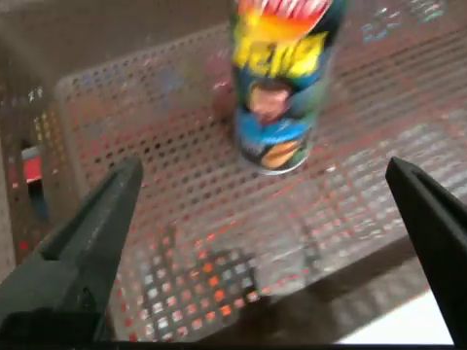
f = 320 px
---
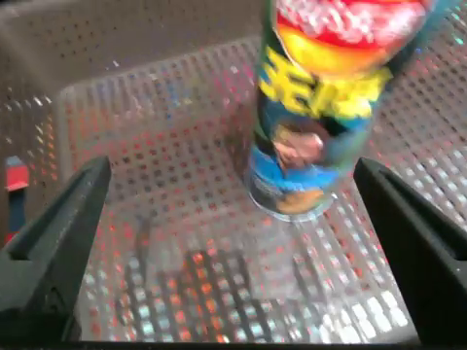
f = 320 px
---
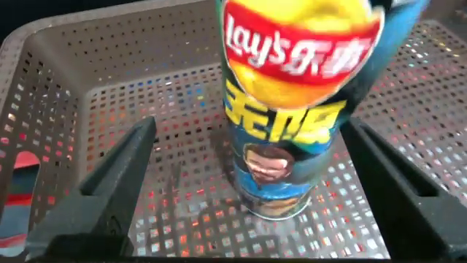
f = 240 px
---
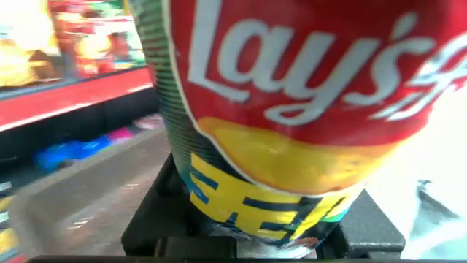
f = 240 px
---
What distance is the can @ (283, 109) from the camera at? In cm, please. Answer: 4.4
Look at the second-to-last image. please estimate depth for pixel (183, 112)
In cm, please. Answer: 27.3
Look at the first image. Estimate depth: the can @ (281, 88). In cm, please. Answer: 20.3
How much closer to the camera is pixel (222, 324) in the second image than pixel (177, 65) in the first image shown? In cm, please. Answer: 14.0
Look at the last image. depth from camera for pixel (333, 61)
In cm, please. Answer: 3.8
